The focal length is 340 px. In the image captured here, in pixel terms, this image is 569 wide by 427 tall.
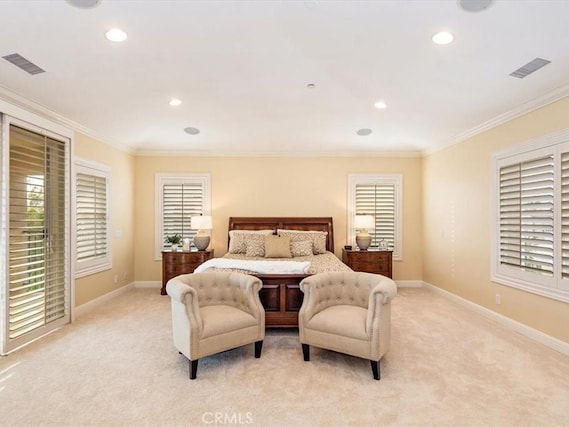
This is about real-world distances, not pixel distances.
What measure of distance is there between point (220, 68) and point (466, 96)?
2.75 meters

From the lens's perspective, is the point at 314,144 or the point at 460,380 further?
the point at 314,144

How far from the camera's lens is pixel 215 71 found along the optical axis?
344 centimetres

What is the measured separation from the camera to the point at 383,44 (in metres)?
2.92

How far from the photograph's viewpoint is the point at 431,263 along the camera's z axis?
6040 mm

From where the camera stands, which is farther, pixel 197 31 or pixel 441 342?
pixel 441 342

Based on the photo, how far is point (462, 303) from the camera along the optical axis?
5.05 metres

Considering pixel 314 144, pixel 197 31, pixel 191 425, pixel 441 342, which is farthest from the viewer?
pixel 314 144

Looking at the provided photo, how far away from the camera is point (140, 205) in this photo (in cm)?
626

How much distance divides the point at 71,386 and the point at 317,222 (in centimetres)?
438

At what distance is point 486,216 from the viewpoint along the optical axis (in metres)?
4.56

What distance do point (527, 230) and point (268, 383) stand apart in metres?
3.30

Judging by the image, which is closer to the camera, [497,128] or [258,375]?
[258,375]

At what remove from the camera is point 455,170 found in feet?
17.4

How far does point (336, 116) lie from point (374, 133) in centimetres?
96

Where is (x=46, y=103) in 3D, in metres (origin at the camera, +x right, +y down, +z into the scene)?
(-2.77, -1.28, 3.90)

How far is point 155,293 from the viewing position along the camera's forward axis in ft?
19.3

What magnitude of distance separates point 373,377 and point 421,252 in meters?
4.02

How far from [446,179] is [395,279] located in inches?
80.3

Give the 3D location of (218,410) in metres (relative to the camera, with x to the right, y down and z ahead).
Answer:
(-0.47, 1.40, 2.40)

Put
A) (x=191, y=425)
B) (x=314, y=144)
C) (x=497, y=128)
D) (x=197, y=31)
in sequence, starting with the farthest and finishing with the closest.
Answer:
(x=314, y=144)
(x=497, y=128)
(x=197, y=31)
(x=191, y=425)

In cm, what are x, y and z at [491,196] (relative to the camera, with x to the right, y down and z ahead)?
(270, -22, 444)

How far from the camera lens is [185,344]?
9.52 feet
